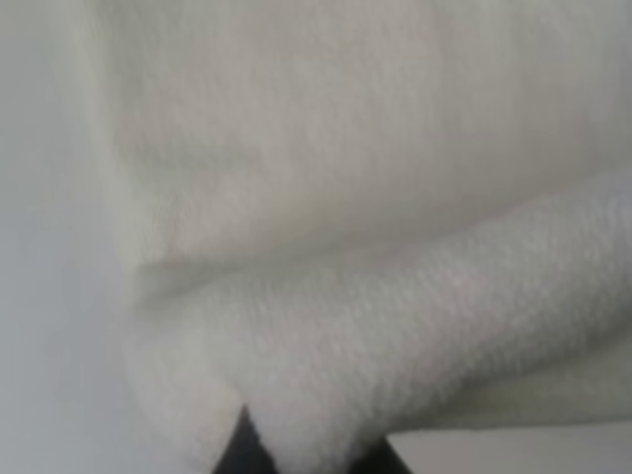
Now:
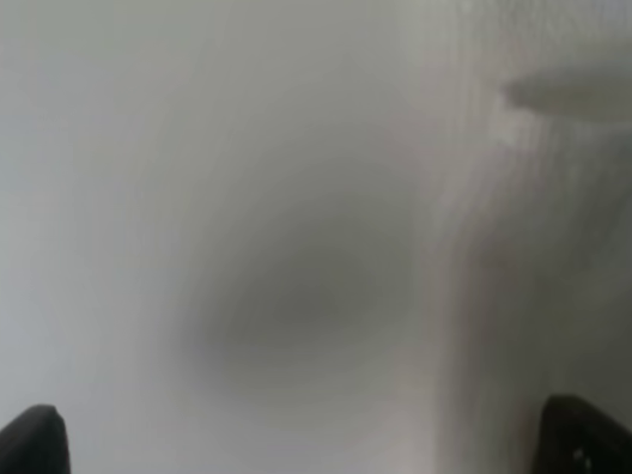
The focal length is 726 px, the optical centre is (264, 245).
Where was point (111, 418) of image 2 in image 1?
out of view
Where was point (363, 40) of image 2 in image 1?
out of view
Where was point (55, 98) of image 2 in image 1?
out of view
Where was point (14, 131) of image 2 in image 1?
out of view
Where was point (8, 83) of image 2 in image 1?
out of view
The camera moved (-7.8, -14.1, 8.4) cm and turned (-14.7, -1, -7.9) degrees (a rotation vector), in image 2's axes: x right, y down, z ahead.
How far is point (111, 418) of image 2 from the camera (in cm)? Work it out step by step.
Same point in image 1: out of view, so can't triangulate
Estimated depth ≈ 15.7 cm
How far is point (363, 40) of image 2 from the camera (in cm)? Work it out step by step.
Same point in image 1: out of view, so can't triangulate
Estimated depth ≈ 14.0 cm
